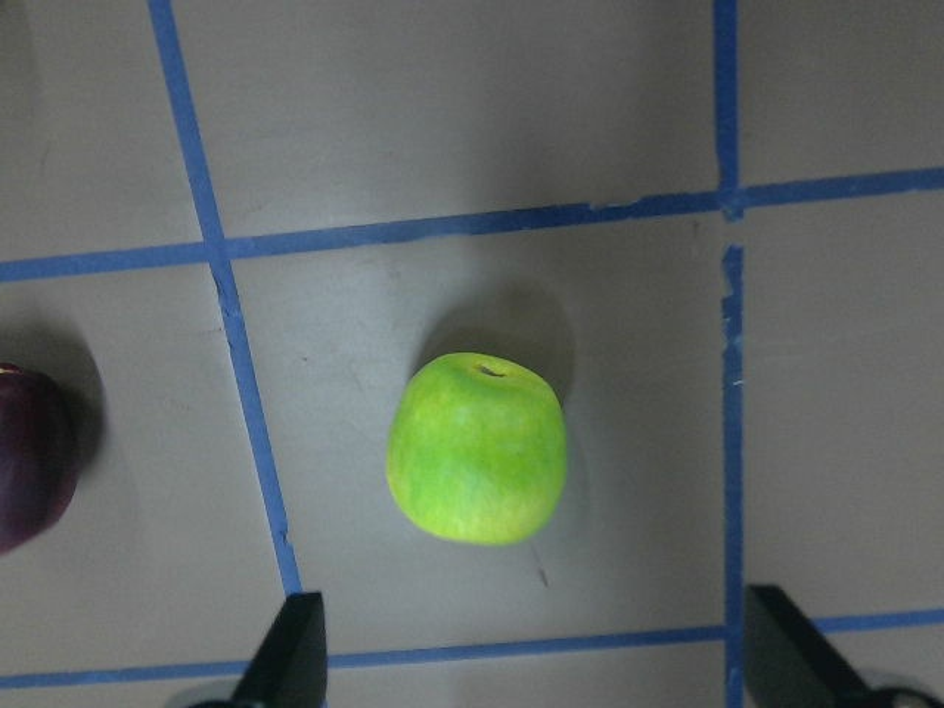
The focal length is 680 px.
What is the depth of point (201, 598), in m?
0.385
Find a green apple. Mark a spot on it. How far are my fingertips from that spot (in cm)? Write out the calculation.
Where the fingertips would meet: pixel (528, 602), depth ~ 16.0 cm
Green apple: pixel (477, 449), depth ~ 27.1 cm
Forward = object depth - fingertip depth = 27.1 - 16.0 = 11.1 cm
Right of the fingertips ~ -1.2 cm
Down from the fingertips ~ -2.1 cm
Straight-line distance = sqrt(forward**2 + right**2 + down**2) = sqrt(11.1**2 + (-1.2)**2 + (-2.1)**2) = 11.4 cm
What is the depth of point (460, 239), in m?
0.319
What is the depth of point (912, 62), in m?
0.291
